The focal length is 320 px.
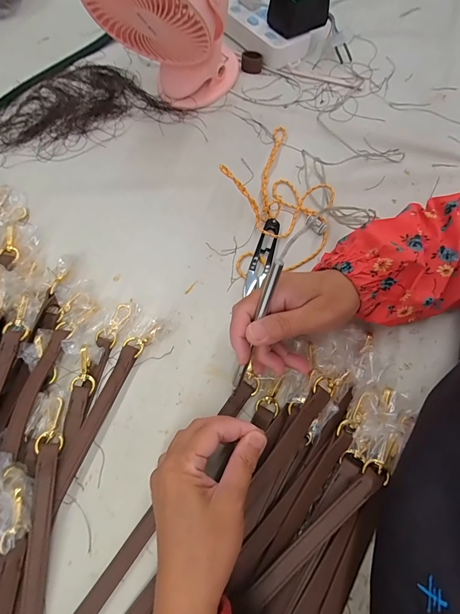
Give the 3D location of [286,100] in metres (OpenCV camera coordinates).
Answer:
(0.076, -0.277, 0.432)

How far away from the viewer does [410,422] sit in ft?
0.931

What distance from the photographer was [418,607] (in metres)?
0.185

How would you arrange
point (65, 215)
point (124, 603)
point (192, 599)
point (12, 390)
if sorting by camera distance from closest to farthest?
point (192, 599) → point (124, 603) → point (12, 390) → point (65, 215)

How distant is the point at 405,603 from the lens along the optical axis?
19.3 centimetres

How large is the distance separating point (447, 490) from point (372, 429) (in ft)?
0.239

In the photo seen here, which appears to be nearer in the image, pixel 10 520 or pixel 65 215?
pixel 10 520

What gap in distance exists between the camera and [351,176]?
38.9 cm

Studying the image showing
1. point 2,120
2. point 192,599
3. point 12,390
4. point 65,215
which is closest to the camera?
point 192,599

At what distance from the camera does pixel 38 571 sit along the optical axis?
25.9cm

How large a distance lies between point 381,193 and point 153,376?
0.339 m

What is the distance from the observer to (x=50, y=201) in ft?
1.297

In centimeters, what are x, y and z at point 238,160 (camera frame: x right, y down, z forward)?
(1.0, -18.7, 40.9)

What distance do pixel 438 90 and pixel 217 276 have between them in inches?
16.17

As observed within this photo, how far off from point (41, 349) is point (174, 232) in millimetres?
188

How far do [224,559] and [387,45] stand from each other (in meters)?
0.657

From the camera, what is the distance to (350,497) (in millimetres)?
259

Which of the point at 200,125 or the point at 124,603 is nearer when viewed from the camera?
the point at 124,603

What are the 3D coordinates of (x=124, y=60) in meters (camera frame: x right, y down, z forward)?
(-0.151, -0.353, 0.458)

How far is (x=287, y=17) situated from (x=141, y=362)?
48.3 cm

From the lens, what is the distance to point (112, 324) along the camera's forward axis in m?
0.326

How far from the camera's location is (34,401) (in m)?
0.297

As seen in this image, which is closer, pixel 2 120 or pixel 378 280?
pixel 378 280
